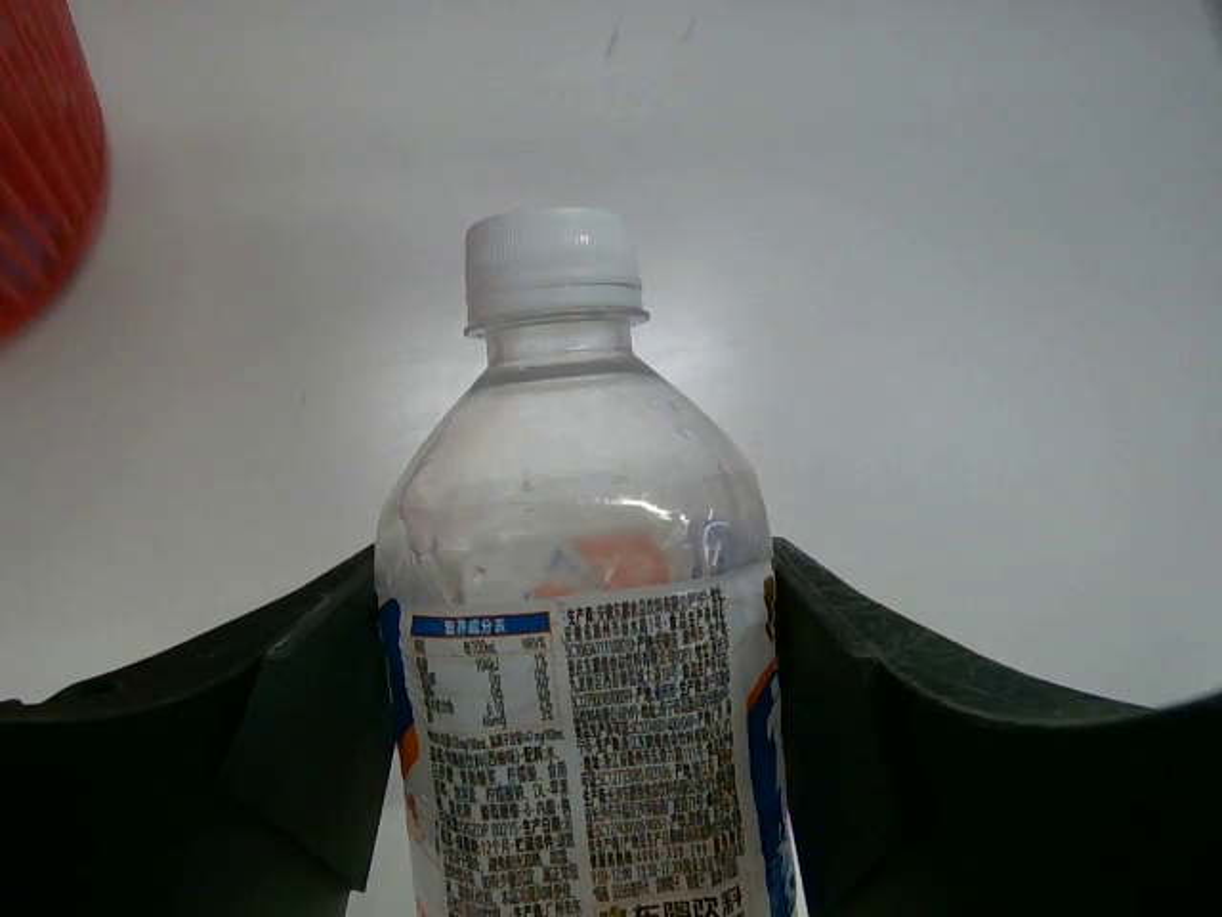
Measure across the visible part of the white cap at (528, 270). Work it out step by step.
Physical size ≈ 3.1 cm
Opposite edges: (466, 275), (637, 262)
Size in pixels = √((637 − 466)² + (275 − 262)²) = 171 px
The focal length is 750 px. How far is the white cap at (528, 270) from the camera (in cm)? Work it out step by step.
Depth = focal length × physical size ÷ size in pixels = 750 × 3.1 ÷ 171 = 13.6 cm
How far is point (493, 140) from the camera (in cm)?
31.5
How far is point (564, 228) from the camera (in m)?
0.127
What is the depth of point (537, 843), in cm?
10.2
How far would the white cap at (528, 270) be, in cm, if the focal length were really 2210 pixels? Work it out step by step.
Depth = focal length × physical size ÷ size in pixels = 2210 × 3.1 ÷ 171 = 40.1 cm
